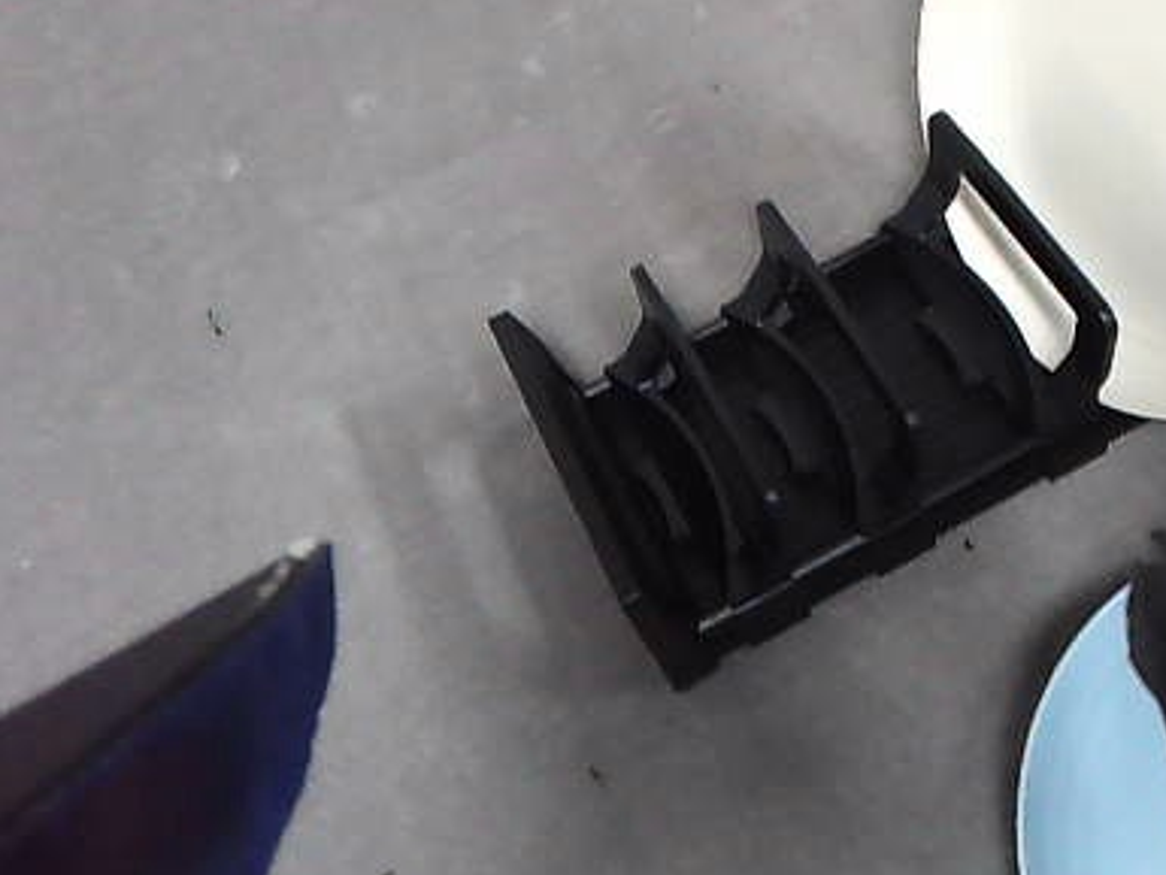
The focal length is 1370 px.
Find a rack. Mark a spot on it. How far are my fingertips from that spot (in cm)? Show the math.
Where the fingertips would meet: pixel (736, 582), depth ≈ 13.3 cm
Rack: pixel (737, 455), depth ≈ 42.5 cm
Forward = object depth - fingertip depth = 42.5 - 13.3 = 29.2 cm
Right of the fingertips ≈ 0.0 cm
Down from the fingertips ≈ 2.0 cm
Total distance = √(forward² + right² + down²) = √(29.2² + 0.0² + 2.0²) = 29.3 cm
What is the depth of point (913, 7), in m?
0.614
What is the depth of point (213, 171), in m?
0.634
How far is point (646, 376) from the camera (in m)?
0.498
